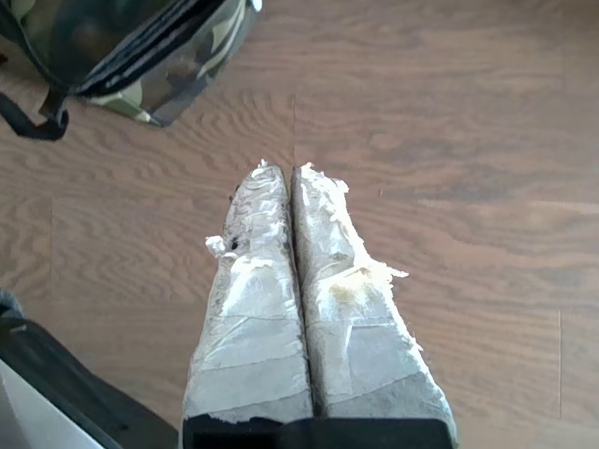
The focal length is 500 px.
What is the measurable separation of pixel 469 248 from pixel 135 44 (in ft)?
1.414

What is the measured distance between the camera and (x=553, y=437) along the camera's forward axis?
24.28 inches

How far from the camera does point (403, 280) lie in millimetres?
602

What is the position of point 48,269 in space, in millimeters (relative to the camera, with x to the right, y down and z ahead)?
(-308, 55, 578)

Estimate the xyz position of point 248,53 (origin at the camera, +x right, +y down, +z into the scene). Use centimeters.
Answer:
(-6.3, -20.7, 59.3)

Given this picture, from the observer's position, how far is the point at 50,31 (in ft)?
1.403

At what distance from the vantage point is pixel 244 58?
0.592 m

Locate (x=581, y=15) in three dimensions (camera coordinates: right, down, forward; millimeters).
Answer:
(328, -245, 612)

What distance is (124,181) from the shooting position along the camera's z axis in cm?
58.3

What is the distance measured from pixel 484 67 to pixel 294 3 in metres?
0.237

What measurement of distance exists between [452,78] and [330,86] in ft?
0.474

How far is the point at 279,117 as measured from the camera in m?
0.594

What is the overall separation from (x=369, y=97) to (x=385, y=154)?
7.0cm

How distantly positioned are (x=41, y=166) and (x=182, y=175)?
0.177 m

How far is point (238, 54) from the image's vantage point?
59.2 centimetres

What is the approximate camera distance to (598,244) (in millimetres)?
614

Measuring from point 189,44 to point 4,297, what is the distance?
351 millimetres

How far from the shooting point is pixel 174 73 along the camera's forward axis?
18.88 inches
